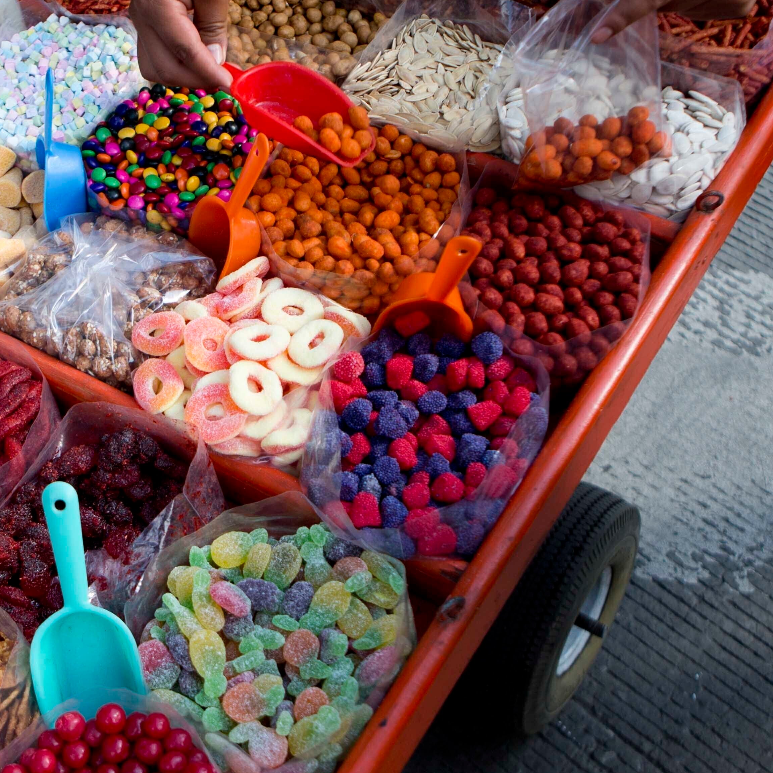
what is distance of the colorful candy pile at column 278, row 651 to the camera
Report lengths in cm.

82 centimetres

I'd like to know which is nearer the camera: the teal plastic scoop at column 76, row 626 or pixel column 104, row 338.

the teal plastic scoop at column 76, row 626

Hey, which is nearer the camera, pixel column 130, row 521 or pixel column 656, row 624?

pixel column 130, row 521

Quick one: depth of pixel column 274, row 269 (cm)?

100 centimetres

